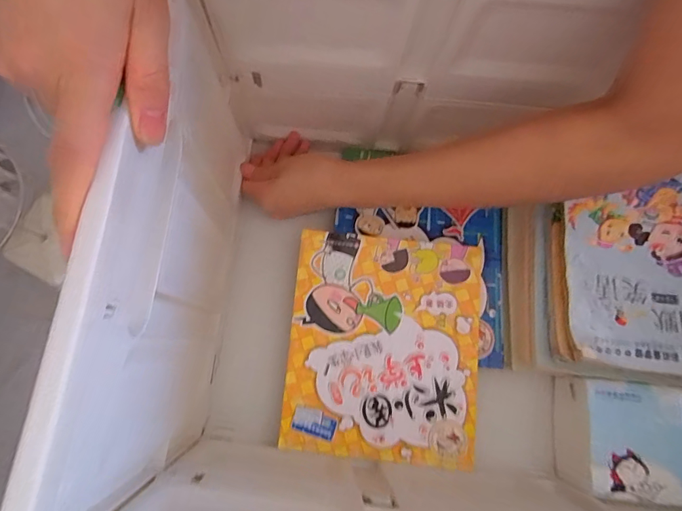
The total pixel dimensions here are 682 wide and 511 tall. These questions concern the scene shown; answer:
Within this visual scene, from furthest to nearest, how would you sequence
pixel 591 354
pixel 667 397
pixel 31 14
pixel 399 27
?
pixel 667 397, pixel 591 354, pixel 399 27, pixel 31 14

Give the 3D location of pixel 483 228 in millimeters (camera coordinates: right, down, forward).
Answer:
(146, -27, 451)

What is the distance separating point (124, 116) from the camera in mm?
184

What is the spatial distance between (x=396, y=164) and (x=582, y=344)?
210 millimetres

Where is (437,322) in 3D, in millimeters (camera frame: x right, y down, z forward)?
(91, 65, 417)

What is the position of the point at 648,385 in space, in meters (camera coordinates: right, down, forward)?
(0.268, 0.115, 0.398)

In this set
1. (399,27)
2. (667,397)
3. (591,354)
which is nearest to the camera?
(399,27)

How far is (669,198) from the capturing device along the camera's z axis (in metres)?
0.40

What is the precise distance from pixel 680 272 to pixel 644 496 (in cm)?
19.0

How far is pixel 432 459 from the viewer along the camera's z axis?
0.40m

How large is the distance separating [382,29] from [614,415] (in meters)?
0.37

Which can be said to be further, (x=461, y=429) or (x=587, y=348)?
(x=461, y=429)

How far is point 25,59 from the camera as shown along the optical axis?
16.4 cm

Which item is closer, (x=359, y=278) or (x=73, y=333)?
(x=73, y=333)

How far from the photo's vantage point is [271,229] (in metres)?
0.48

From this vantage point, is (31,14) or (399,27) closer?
(31,14)

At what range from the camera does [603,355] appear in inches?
14.35

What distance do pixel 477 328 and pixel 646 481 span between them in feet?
0.57

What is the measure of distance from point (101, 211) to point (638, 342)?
0.41 m

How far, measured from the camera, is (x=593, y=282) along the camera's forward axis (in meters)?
0.38

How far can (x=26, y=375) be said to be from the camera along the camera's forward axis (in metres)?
0.43

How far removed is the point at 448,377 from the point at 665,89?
274 mm

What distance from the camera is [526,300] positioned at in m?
0.41
